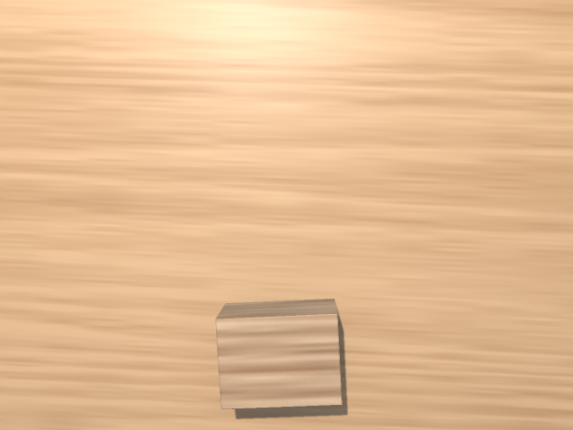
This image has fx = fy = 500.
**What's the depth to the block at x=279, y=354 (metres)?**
0.24

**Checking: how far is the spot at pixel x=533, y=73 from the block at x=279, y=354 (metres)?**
0.19

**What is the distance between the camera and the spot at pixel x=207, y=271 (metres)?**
0.27

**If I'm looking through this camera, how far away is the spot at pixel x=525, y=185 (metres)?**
0.25

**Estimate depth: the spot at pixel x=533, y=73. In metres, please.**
0.25

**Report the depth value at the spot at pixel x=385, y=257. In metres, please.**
0.26

